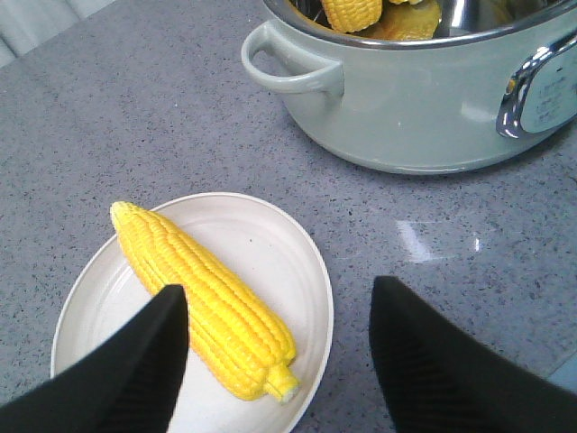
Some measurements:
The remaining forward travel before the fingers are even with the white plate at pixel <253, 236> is 8.1 in.
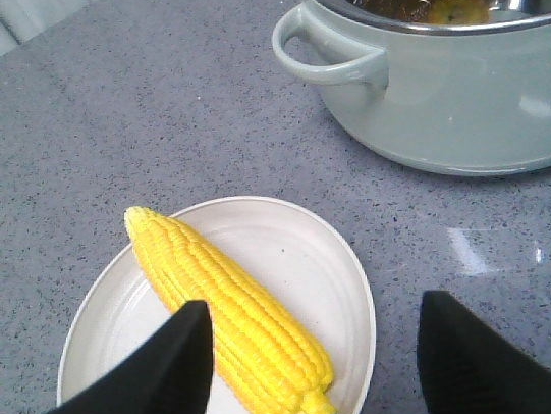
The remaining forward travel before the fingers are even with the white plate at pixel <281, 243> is 8.3 in.
